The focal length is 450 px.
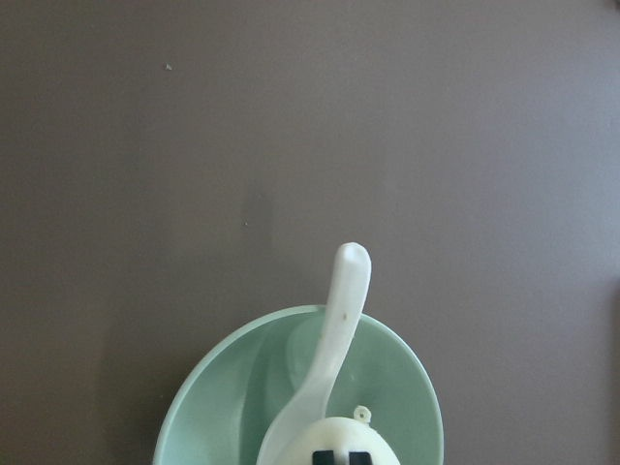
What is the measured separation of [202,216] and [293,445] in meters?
0.13

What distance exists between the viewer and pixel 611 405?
35.5 cm

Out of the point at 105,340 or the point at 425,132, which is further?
the point at 425,132

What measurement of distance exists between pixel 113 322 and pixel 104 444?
60 mm

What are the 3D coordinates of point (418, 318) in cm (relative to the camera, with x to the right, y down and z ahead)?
(7.2, 5.5, 29.7)

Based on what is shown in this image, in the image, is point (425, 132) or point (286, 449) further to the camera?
point (425, 132)

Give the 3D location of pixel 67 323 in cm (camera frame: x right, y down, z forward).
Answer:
(-12.1, 4.4, 22.3)

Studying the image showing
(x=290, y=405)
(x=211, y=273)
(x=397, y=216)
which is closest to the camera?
(x=290, y=405)

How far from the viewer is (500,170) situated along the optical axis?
337mm

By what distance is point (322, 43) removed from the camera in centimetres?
29.2

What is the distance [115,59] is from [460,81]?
23.4 cm

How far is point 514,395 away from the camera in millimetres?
321

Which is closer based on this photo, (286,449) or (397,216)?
(286,449)

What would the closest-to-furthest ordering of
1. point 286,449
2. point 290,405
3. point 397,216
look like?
point 286,449 < point 290,405 < point 397,216

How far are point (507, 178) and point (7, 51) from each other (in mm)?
325

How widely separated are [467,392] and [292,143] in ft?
0.67

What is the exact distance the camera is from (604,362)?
1.172ft

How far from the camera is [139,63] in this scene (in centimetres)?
24.9

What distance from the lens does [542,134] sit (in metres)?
0.36

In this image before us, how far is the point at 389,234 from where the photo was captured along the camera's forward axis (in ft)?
0.97

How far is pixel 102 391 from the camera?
226mm

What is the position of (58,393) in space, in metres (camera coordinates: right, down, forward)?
(-0.123, 0.077, 0.219)

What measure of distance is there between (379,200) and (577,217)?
183mm
